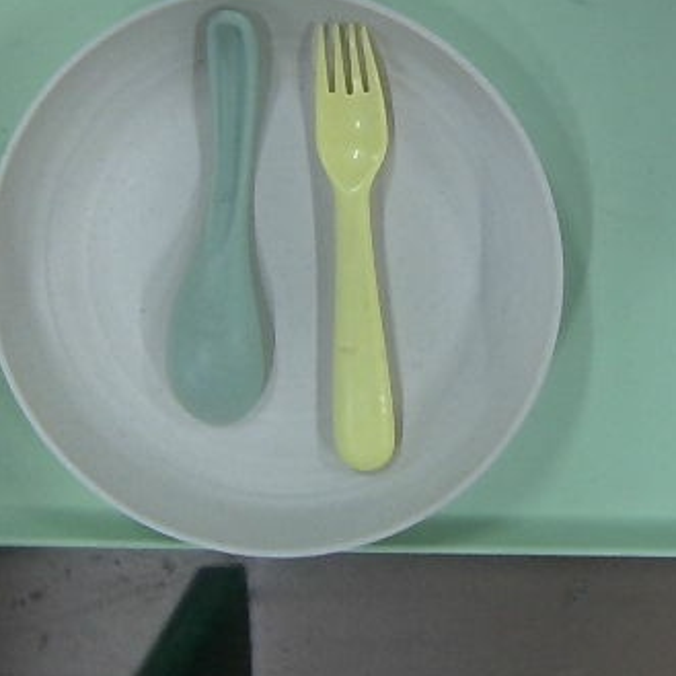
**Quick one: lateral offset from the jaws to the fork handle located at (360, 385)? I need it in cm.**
From here, 4.5 cm to the left.

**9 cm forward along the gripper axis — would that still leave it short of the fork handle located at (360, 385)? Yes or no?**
Yes

